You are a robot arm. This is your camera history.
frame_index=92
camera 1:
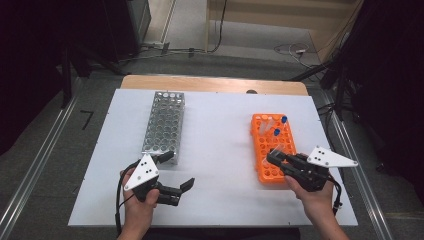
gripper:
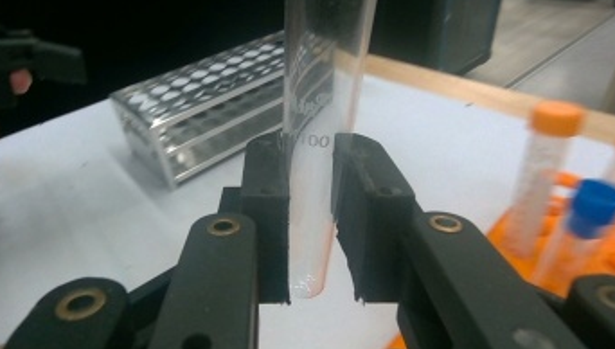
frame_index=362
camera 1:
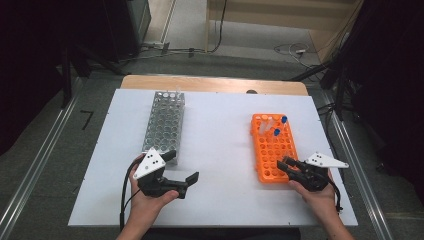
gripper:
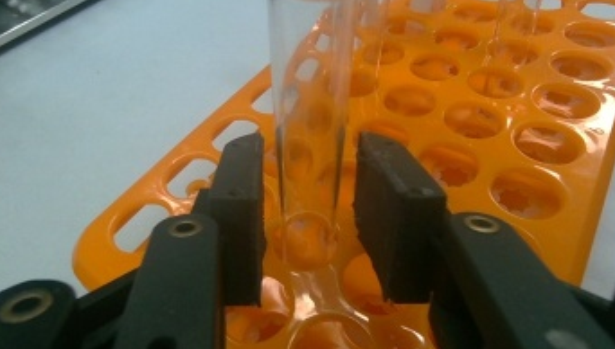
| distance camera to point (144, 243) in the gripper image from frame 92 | 31.7 cm |
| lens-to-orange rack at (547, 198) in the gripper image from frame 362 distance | 11.4 cm |
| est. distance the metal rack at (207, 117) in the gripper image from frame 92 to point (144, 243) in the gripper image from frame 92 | 13.5 cm |
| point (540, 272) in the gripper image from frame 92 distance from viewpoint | 18.3 cm |
